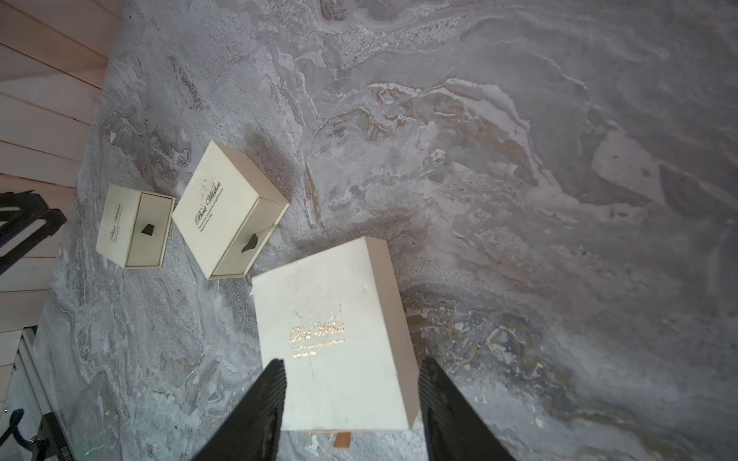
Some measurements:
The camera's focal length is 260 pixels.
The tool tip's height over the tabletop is 7.7 centimetres.
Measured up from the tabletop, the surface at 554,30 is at 0.0 centimetres.
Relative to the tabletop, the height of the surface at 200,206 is 3.6 centimetres.
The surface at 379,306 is 3.5 centimetres above the tabletop.
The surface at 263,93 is 0.0 centimetres above the tabletop.
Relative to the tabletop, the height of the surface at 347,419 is 3.6 centimetres.
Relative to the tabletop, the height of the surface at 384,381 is 3.6 centimetres.
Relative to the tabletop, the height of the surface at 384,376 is 3.6 centimetres.
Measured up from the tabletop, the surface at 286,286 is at 3.5 centimetres.
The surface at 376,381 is 3.6 centimetres above the tabletop.
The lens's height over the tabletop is 16.7 centimetres.
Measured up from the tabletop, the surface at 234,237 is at 3.4 centimetres.
